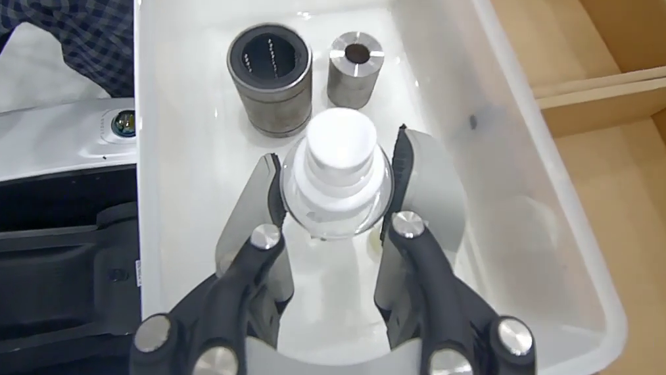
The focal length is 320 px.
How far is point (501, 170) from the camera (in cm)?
18.1
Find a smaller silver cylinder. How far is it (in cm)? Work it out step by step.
Position in the image: (353, 74)
Endpoints: (328, 66), (379, 74)
Span in pixels = √((379 − 328)² + (74 − 66)²) = 52 px
True span ≈ 3.4 cm
Depth = focal length × true span / span in pixels = 320 × 3.4 / 52 = 20.9 cm
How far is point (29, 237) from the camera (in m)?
0.49
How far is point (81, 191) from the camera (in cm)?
49.3
